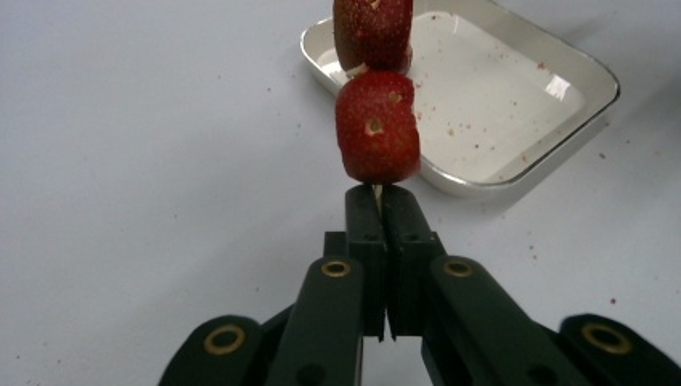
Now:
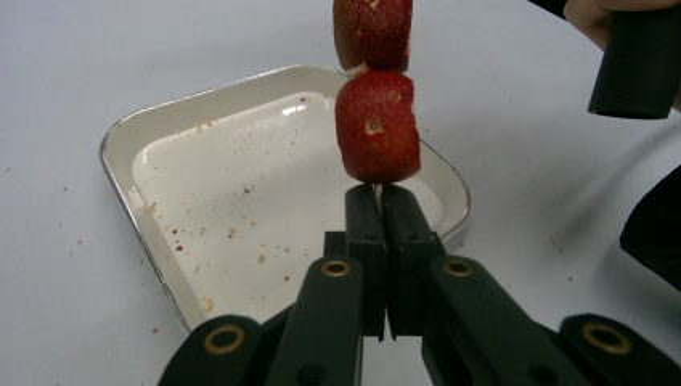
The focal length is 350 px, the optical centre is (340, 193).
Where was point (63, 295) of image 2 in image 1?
[305, 161]
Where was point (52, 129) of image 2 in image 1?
[235, 47]
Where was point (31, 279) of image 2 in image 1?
[275, 151]
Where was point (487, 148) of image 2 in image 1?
[605, 52]
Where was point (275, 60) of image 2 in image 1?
out of view
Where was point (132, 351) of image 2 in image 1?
hidden
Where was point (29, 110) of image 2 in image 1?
[210, 33]
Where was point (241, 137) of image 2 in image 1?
hidden
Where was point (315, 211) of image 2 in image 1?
[479, 100]
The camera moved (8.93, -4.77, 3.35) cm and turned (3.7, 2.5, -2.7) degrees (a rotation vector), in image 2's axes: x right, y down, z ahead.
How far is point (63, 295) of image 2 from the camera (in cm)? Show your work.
In image 1: (305, 161)
Lens distortion: small
With the camera's turn undone = (305, 161) rotated by (-3.7, -2.5, 2.7) degrees = (291, 182)
Disparity in x = 291 - 63 = 228 px
Pixels from centre = 291 - 340 = -49 px
Depth = (focal length * move right - pixels from centre * move ahead) / disparity = (350 * 8.93 - (-49) * 3.35) / 228 = (3125.5 - (-164.15)) / 228 = 3289.65 / 228 = 14.4 cm
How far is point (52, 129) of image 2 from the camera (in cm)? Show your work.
In image 1: (235, 47)
Lens distortion: small
With the camera's turn undone = (235, 47) rotated by (-3.7, -2.5, 2.7) degrees = (227, 66)
Disparity in x = 227 - 52 = 175 px
Pixels from centre = 227 - 340 = -113 px
Depth = (focal length * move right - pixels from centre * move ahead) / disparity = (350 * 8.93 - (-113) * 3.35) / 175 = (3125.5 - (-378.55)) / 175 = 3504.05 / 175 = 20.0 cm
